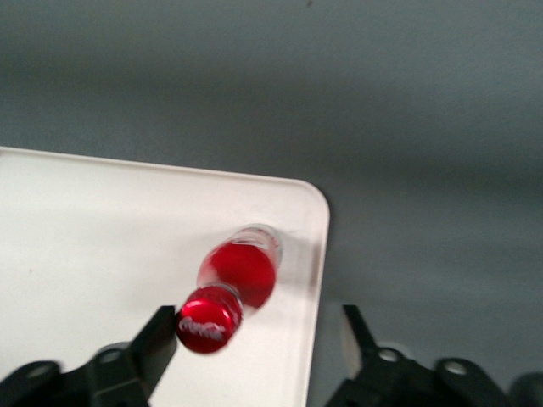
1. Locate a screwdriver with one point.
Not in the image
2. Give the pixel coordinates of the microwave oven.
Can't see any microwave oven
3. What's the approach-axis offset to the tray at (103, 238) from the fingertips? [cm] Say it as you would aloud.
Nineteen centimetres
